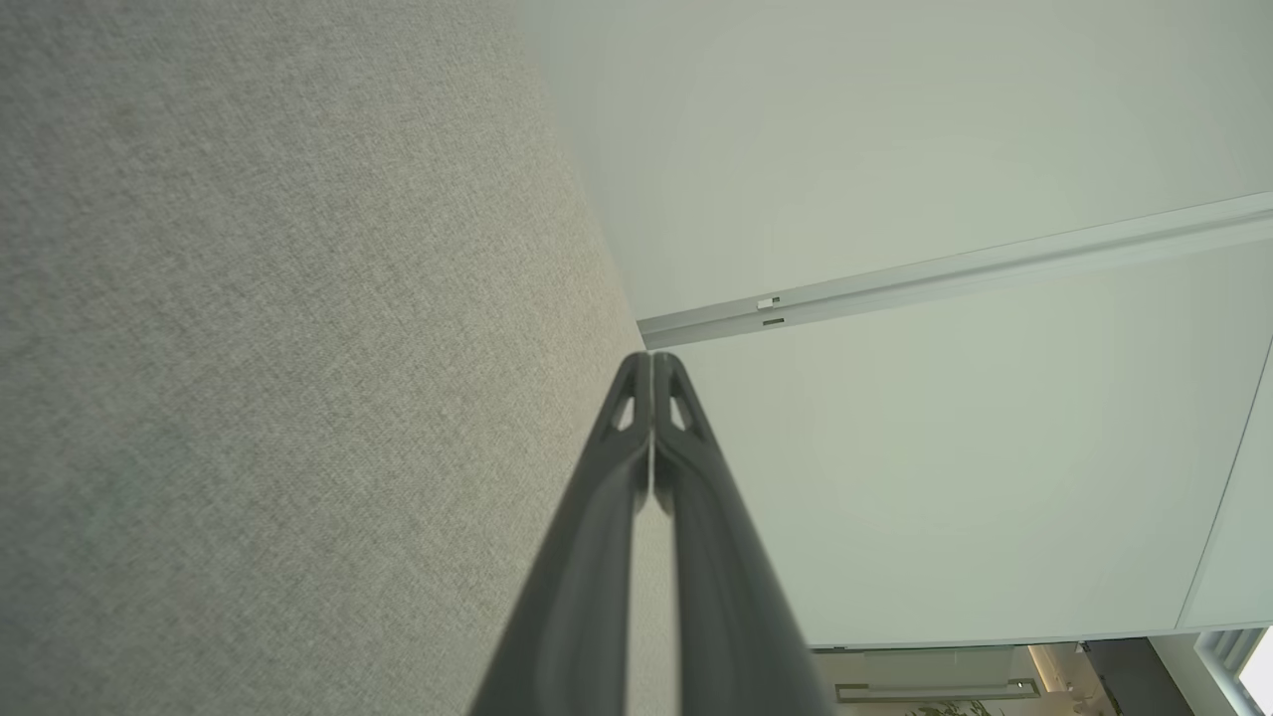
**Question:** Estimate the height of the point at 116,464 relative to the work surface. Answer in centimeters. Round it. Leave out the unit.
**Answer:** 0

